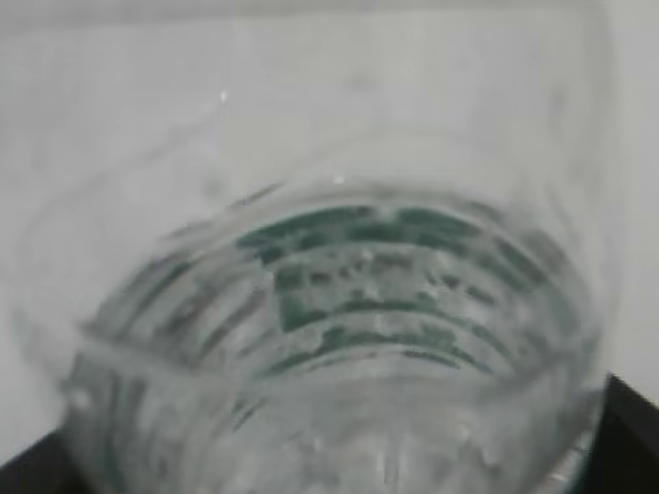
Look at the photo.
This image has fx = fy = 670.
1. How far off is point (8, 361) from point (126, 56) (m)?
0.214 m.
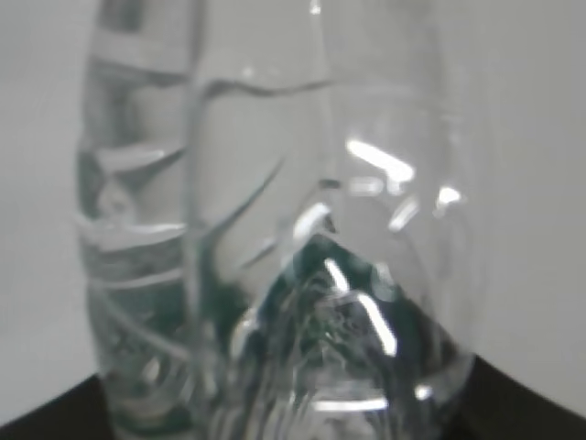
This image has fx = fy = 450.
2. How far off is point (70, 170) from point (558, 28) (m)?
0.362 m.
